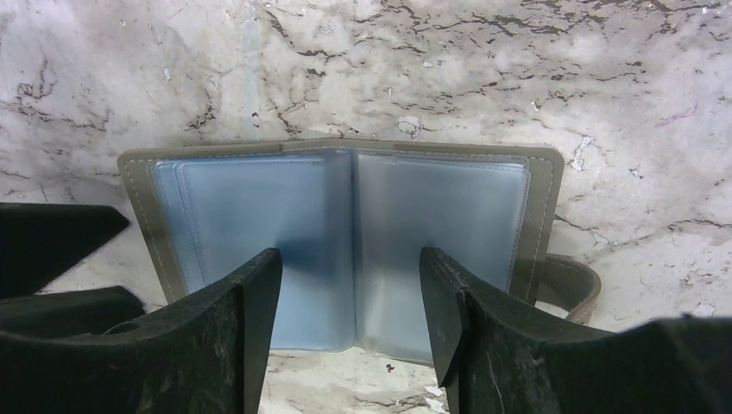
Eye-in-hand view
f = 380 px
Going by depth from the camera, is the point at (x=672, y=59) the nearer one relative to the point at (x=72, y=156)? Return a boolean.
True
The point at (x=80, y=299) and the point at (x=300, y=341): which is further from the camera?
The point at (x=300, y=341)
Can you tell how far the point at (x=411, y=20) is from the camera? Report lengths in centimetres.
Approx. 12.0 centimetres
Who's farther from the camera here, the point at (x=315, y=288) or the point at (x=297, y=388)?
The point at (x=297, y=388)
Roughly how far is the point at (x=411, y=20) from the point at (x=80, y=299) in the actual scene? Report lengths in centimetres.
Approx. 13.3 centimetres
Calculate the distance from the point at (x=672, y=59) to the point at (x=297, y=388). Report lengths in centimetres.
Approx. 22.3 centimetres
